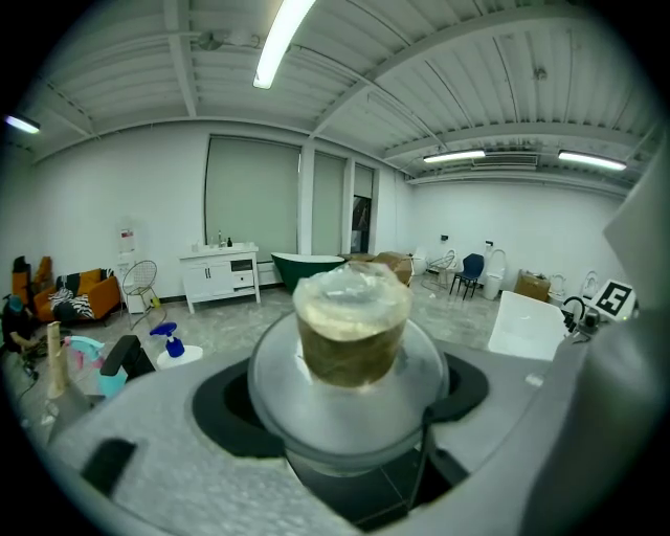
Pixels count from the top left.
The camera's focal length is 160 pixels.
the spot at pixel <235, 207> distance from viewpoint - 2186 mm
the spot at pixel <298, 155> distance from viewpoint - 2536 mm
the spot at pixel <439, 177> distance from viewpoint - 3158 mm
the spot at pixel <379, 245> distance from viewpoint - 3902 mm
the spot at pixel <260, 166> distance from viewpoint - 2240 mm
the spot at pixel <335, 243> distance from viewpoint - 3384 mm
